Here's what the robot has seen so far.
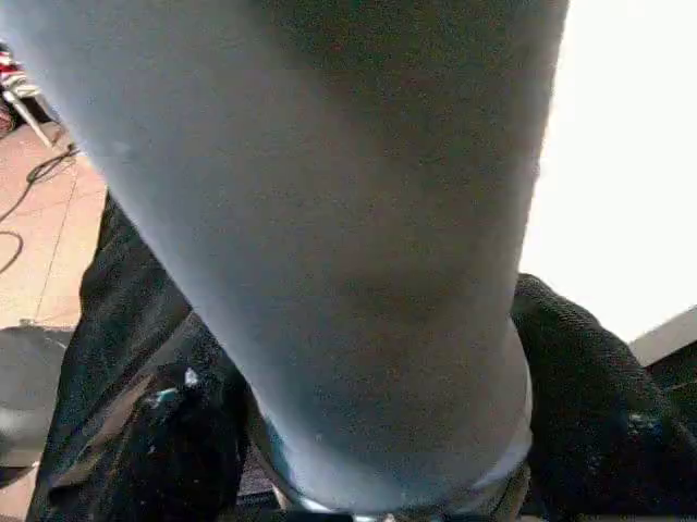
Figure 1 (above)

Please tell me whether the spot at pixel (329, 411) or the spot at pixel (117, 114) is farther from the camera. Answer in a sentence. That would be the spot at pixel (329, 411).
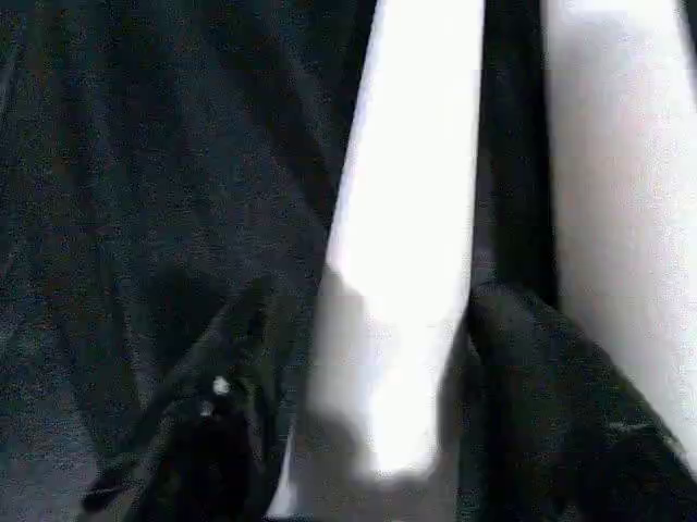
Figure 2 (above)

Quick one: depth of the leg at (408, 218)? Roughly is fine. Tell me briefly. Maybe 10 cm.
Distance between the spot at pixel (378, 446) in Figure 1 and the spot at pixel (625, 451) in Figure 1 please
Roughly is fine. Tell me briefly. Looks like 4 cm.
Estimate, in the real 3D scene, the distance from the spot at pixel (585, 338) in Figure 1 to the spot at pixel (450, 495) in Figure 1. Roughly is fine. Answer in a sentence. I get 4 cm.
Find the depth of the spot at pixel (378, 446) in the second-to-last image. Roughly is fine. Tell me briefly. Depth: 7 cm.
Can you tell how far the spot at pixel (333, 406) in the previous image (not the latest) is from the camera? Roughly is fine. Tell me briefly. Estimated at 6 cm.
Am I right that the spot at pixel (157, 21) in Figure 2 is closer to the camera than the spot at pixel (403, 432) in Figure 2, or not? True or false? False
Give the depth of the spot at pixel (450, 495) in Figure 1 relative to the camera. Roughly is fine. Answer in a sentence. The depth is 7 cm.
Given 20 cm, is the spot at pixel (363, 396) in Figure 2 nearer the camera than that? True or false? True
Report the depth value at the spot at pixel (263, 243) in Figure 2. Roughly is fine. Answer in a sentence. That's 16 cm.
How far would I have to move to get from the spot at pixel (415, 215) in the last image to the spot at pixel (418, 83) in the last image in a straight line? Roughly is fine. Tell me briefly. Straight line: 4 cm.
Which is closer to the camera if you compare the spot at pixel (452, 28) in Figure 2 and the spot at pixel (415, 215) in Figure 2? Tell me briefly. Closer: the spot at pixel (415, 215) in Figure 2
